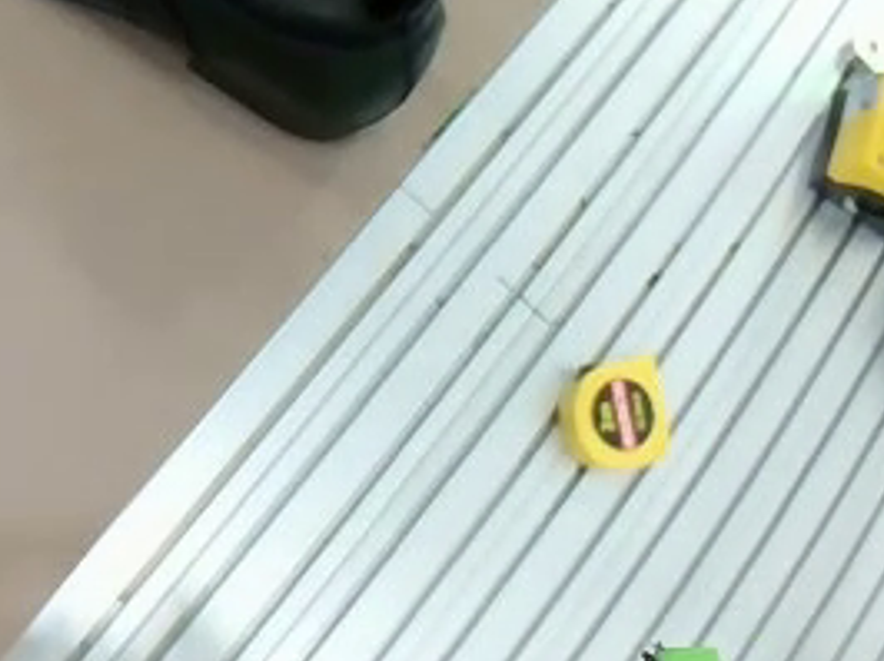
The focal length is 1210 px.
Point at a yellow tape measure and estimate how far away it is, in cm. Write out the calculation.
Location: (616, 413)
Edges: (602, 364), (620, 469)
Span in pixels = sqrt((620 - 602)**2 + (469 - 364)**2) = 107 px
Real span ~ 5.7 cm
Depth = focal length * real span / span in pixels = 1210 * 5.7 / 107 = 64.5 cm
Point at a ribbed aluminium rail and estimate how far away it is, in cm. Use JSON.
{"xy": [626, 220], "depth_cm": 67.6}
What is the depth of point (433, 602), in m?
0.622
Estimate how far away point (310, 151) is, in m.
0.483
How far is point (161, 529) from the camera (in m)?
0.592
